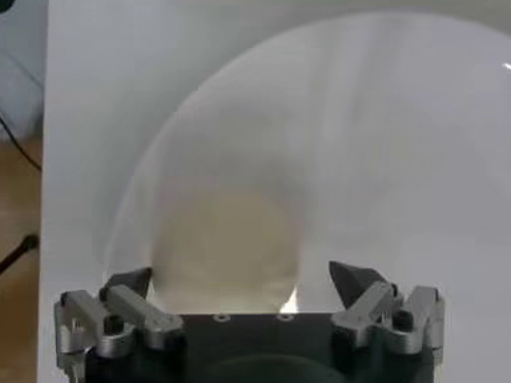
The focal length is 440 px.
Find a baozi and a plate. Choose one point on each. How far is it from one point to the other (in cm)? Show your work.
Baozi: pixel (226, 246), depth ≈ 24.8 cm
Plate: pixel (433, 188), depth ≈ 24.9 cm
Gap across the image ≈ 12.2 cm
Depth gap = 24.9 - 24.8 = 0.1 cm
Straight-line distance = √(gap across the image² + depth gap²) = √(12.2² + 0.1²) = 12.2 cm
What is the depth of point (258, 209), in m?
0.244
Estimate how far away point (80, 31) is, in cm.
25.1
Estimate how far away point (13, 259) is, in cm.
88.3
